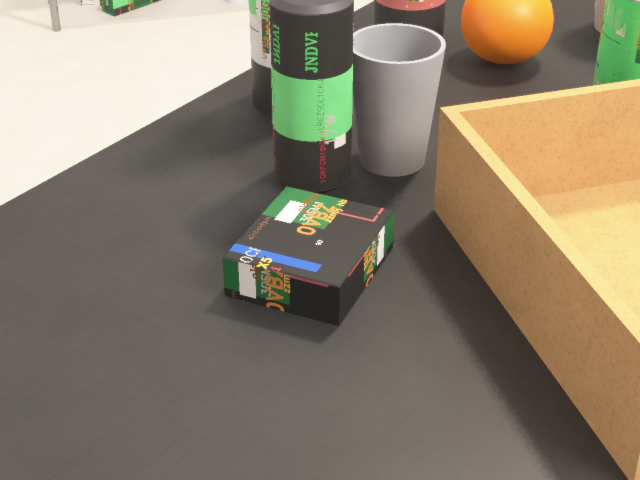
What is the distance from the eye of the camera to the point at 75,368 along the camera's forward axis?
0.624 m

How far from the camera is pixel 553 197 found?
76.5cm

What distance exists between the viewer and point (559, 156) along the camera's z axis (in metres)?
0.754

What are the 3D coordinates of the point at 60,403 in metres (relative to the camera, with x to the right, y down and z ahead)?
(-0.135, 0.085, 0.601)

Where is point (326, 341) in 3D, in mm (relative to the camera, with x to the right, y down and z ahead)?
(4, 57, 643)

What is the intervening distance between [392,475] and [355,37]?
1.089 feet

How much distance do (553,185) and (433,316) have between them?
0.159 meters

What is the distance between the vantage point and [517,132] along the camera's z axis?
73.4cm

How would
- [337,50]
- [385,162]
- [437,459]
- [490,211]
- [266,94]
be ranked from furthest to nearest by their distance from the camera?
1. [266,94]
2. [385,162]
3. [337,50]
4. [490,211]
5. [437,459]

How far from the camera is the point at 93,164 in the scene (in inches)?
31.86

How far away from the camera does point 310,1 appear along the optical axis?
2.320 feet

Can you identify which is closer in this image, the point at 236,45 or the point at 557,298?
the point at 557,298

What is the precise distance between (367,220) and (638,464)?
22.7 cm

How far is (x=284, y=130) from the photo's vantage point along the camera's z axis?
75.2cm

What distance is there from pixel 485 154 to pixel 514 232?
0.182 feet

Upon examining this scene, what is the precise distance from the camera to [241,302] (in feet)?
2.211

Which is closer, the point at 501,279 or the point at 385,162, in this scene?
the point at 501,279
